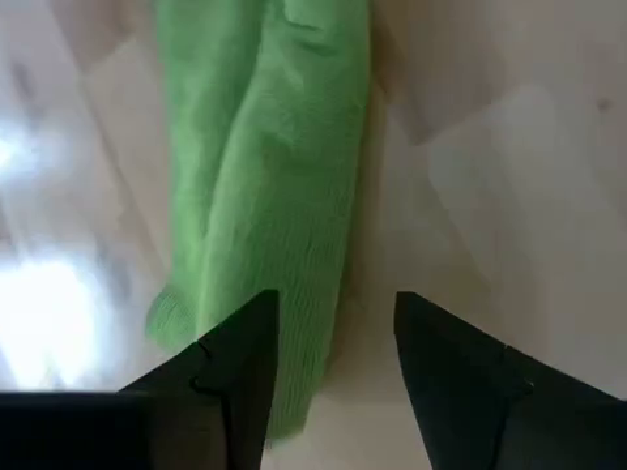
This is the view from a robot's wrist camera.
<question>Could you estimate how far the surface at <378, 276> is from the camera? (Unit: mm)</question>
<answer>about 165 mm</answer>
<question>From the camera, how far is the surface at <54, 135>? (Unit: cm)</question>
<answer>about 23.4 cm</answer>
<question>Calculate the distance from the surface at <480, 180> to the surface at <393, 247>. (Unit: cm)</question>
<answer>about 3.9 cm</answer>
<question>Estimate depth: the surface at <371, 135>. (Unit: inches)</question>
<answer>about 6.5 in</answer>
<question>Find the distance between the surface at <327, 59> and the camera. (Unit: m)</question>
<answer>about 0.150 m</answer>
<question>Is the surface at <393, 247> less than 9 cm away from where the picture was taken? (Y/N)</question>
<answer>N</answer>
